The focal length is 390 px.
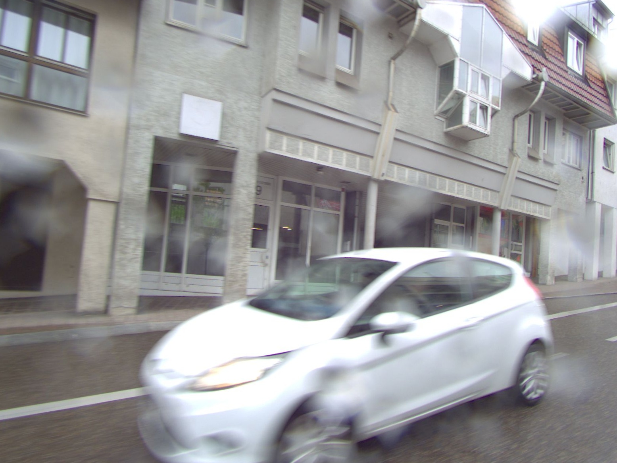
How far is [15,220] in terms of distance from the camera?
9.29 meters

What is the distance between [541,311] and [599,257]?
1747 cm

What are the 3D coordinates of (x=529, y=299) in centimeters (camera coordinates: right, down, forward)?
(212, 63, 376)

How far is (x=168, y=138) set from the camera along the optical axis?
8.09m

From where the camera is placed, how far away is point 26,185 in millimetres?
9408

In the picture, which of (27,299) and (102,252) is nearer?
(102,252)

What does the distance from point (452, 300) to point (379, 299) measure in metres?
0.81

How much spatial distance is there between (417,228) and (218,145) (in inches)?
336

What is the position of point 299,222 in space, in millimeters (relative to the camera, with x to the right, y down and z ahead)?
(-327, -307, 14850)

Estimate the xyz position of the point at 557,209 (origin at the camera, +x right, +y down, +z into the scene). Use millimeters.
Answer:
(10710, -906, 16859)

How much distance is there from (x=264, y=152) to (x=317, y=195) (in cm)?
546

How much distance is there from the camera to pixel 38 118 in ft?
23.3

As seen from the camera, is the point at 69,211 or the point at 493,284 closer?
the point at 493,284

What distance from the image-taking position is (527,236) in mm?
17626

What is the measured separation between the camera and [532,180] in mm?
13880

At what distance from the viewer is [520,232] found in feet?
57.1

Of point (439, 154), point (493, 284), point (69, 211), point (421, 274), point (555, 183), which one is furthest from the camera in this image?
point (555, 183)

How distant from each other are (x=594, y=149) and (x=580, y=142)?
1323mm

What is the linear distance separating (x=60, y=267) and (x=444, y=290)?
9629mm

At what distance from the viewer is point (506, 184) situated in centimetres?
1289

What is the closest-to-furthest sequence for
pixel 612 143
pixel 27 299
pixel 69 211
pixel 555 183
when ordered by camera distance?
pixel 27 299, pixel 69 211, pixel 555 183, pixel 612 143

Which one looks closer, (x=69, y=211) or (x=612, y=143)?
(x=69, y=211)

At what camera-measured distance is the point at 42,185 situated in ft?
31.3
